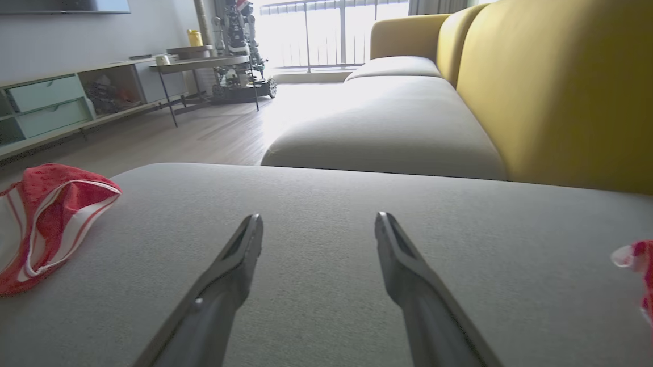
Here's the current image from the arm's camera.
Input: Does the camera see pixel (17, 42) at a greater distance than pixel (240, 86)?
Output: No
Input: distance camera pixel (129, 145)
Report lengths in m. Number only.
Output: 1.89
Input: please estimate depth for pixel (352, 223)
Report lengths in m. Number only.
Output: 0.32
Input: does pixel (28, 128) sit closer to the lens than pixel (357, 208) does
Output: No
Input: depth from camera for pixel (427, 344)
Report lengths in m. Number only.
Output: 0.07
Input: What's the spatial distance between pixel (17, 42) and pixel (129, 145)? Report lengths in m. Number only.
Output: 1.02
